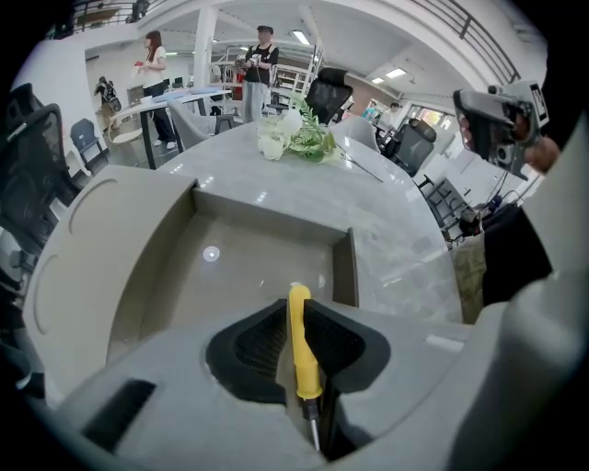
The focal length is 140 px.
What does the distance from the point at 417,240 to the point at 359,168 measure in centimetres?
23.4

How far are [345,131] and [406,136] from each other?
0.843 meters

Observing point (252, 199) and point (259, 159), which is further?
point (259, 159)

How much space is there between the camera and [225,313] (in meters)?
0.107

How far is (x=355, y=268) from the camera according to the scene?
4.82 inches

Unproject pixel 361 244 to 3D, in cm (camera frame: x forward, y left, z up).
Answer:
(19.2, -9.8, -1.8)

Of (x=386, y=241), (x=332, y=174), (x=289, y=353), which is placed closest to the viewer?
(x=289, y=353)

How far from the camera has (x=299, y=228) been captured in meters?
0.148

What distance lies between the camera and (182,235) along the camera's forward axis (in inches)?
4.94

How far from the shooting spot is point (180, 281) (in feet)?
0.350

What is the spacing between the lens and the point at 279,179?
0.223 meters

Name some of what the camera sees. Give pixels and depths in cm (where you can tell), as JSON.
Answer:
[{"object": "screwdriver", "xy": [303, 354]}, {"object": "box", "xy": [342, 268], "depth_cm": 13.8}]

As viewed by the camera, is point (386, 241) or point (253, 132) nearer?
point (386, 241)

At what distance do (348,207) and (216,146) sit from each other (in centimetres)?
29.0

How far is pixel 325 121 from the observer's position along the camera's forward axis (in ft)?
3.589

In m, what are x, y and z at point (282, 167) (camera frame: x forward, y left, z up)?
(0.246, 0.022, 0.120)

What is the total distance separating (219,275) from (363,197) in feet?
0.917

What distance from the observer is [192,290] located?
108mm
